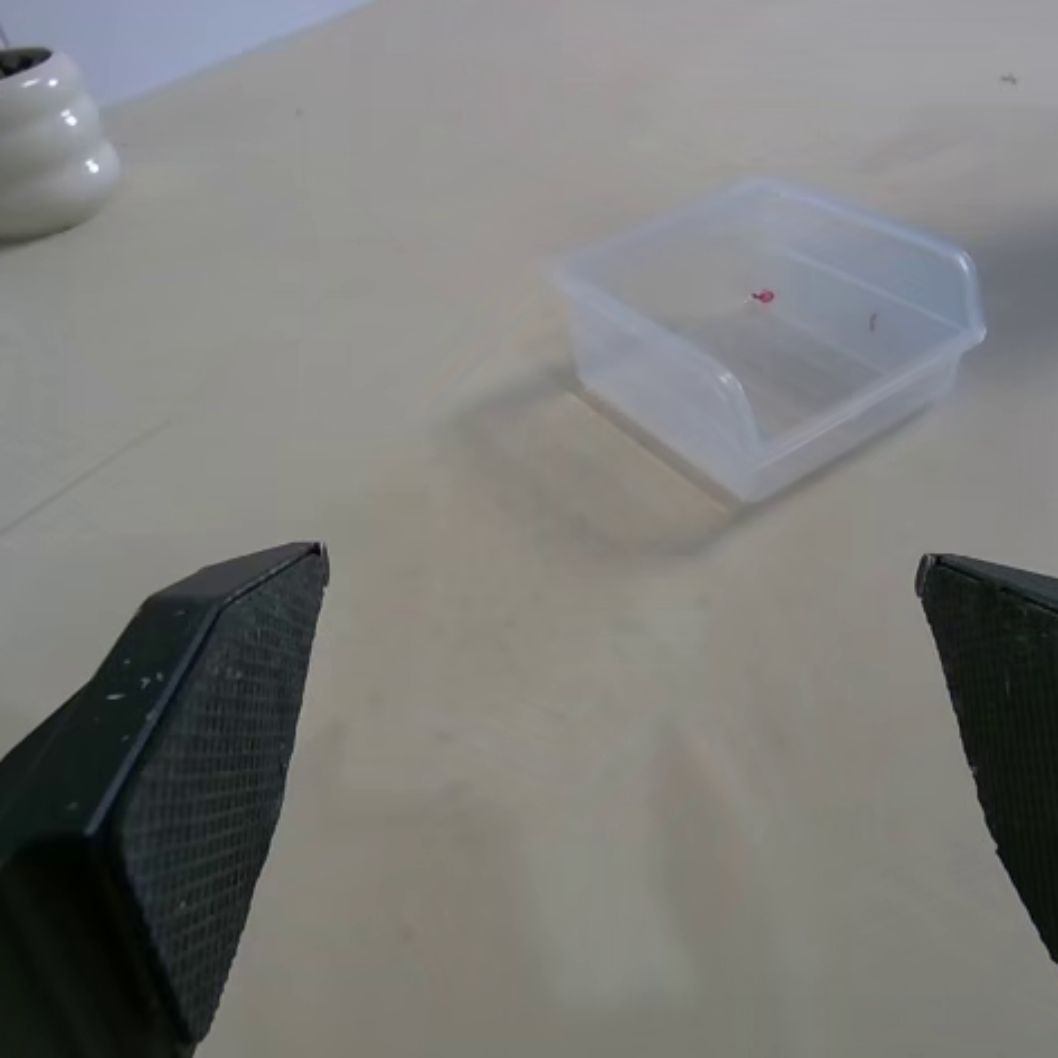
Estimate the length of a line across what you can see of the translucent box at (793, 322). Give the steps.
Physical size ≈ 11.8 cm
Opposite edges: (609, 403), (960, 249)
Size in the image = √((960 − 609)² + (403 − 249)²) = 383 px
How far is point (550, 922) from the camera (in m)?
0.174
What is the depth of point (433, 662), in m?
0.229
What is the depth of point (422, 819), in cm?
19.4
